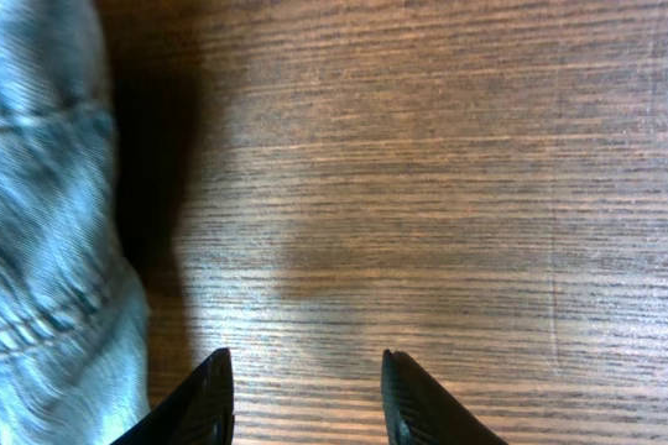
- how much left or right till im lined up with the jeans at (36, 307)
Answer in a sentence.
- Centering the tool tip on the jeans calls for a sideways translation of 2.6 inches left.
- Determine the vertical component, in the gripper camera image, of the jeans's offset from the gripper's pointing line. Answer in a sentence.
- In the gripper's frame, the jeans sits relative to its pointing line, up or down, at 0.6 inches up.
